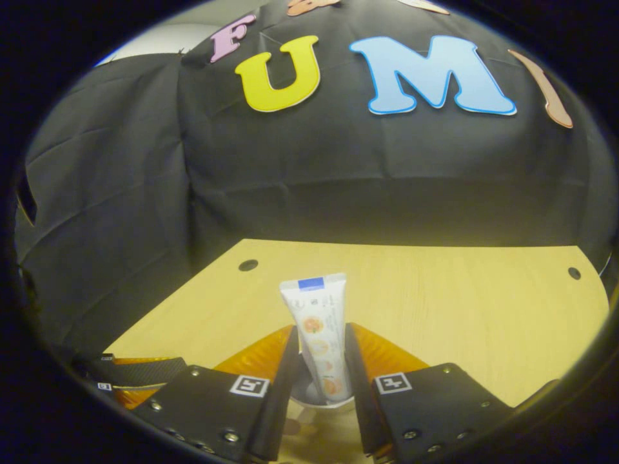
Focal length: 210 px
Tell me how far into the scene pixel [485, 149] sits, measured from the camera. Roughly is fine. About 11 inches from the camera.
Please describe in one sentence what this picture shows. A two-fingered gripper holds a white tube in front of a light wooden table, with a black cloth backdrop behind it bearing large colourful letters.
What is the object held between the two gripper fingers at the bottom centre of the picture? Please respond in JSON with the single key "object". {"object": "white squeeze tube"}
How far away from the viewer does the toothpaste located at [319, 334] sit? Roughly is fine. 5 inches or so.
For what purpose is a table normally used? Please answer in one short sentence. A table is normally used to provide a flat surface for placing objects or working.
